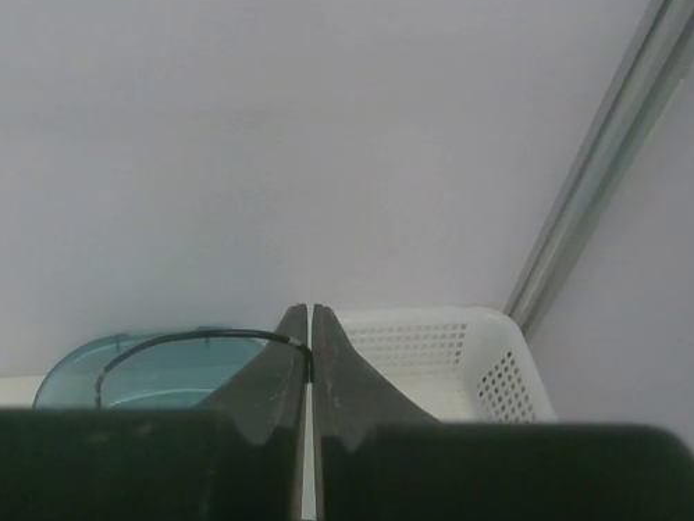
What's the camera's distance to the spot at (x=214, y=314)?
A. 578 millimeters
B. 339 millimeters
A.

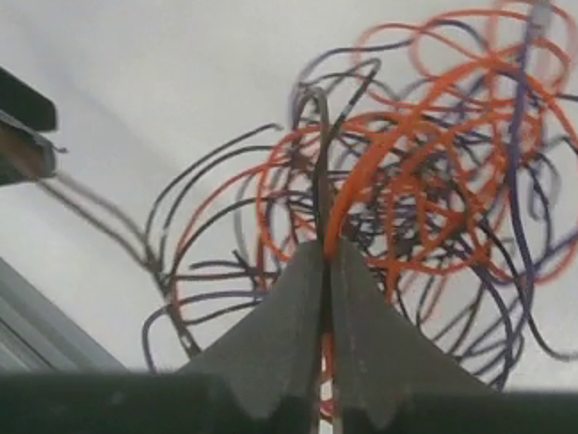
What's the camera's distance to the spot at (x=11, y=20)?
A. 923 millimeters
B. 478 millimeters
B.

